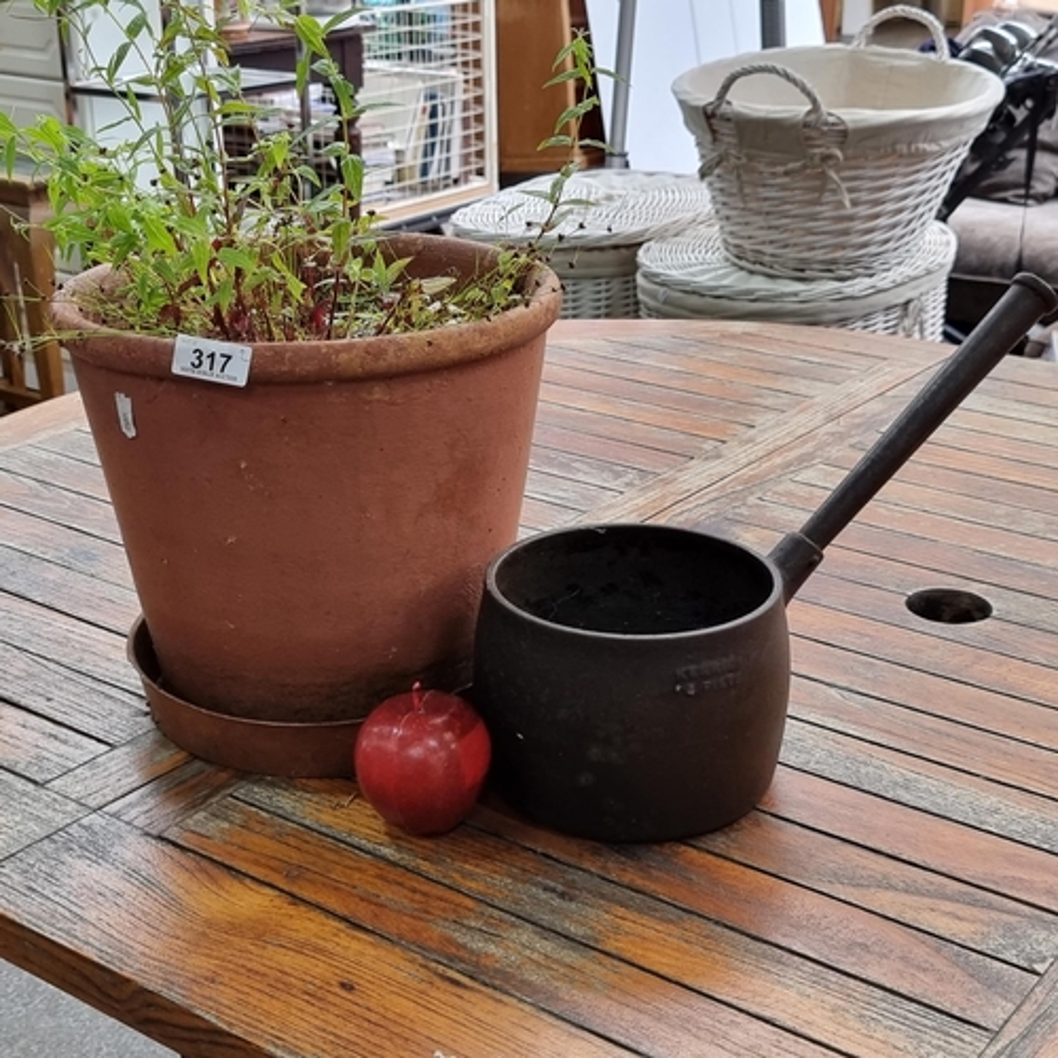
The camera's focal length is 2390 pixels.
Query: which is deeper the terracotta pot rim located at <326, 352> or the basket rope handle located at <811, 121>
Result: The basket rope handle is further.
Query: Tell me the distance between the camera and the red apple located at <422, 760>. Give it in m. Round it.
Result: 1.4 meters from the camera.
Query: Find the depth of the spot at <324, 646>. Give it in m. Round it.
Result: 1.5 meters from the camera.
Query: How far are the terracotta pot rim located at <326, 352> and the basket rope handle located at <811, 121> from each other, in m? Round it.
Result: Estimated: 1.6 meters.
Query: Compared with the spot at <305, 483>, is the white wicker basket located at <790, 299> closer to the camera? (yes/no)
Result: no
